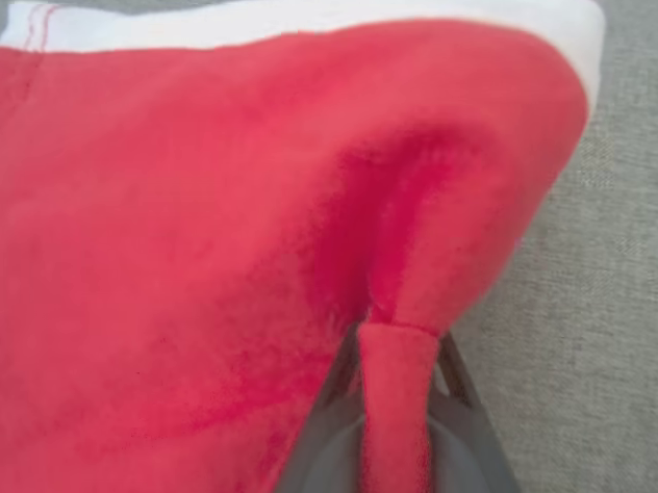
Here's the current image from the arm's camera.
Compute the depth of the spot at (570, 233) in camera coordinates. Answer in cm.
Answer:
13.1 cm.
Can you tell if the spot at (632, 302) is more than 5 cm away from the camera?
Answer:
Yes.
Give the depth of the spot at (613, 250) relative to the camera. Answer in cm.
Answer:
12.7 cm.
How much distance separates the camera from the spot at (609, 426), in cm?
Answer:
11.2 cm.
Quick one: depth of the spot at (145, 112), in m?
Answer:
0.146 m.
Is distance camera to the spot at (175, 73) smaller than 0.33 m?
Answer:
Yes.
